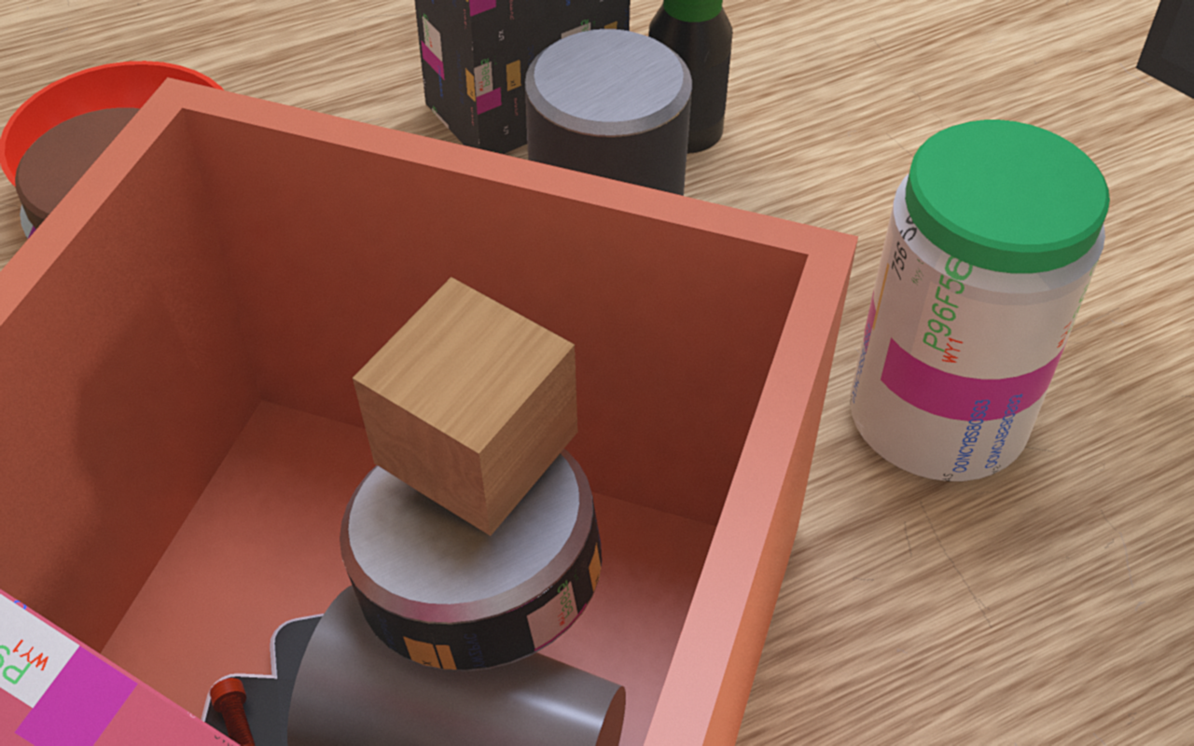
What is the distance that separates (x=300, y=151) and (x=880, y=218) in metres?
0.33

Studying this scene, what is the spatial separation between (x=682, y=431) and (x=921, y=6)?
412 millimetres

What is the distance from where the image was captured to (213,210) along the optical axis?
1.795 ft

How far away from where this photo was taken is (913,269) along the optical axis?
536mm

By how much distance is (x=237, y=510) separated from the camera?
1.957 ft

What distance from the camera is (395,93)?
78.5 centimetres

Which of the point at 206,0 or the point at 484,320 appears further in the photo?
the point at 206,0

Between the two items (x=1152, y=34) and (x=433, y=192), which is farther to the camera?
(x=1152, y=34)

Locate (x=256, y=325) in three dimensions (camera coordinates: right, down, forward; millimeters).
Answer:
(-144, -20, 595)

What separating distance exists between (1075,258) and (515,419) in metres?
0.23

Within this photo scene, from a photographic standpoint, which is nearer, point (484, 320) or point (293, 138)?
point (484, 320)

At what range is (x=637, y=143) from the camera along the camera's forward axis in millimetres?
606

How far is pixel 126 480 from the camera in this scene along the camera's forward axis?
21.17 inches

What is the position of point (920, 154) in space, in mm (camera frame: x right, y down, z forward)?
(124, -84, 537)

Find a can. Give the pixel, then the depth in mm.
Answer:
[471, 573], 443 mm

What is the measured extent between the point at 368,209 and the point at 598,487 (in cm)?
16.1

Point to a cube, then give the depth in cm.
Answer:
(469, 404), 42.5 cm

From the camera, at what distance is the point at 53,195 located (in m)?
0.56

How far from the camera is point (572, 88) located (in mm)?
614
